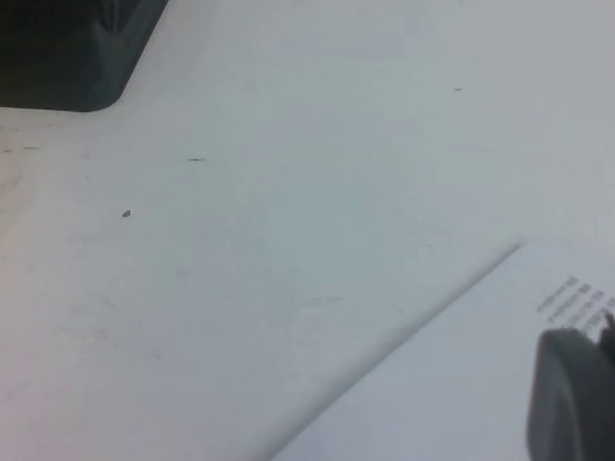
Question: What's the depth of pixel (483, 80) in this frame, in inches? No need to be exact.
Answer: 17in

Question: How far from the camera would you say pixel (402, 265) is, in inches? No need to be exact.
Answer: 12in

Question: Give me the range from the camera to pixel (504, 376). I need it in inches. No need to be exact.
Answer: 11in

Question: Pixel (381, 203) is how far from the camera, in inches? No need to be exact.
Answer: 14in

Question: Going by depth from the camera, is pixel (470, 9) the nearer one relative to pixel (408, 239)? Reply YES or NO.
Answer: NO

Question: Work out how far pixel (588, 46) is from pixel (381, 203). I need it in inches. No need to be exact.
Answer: 7in

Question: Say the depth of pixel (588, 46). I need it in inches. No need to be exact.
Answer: 18in

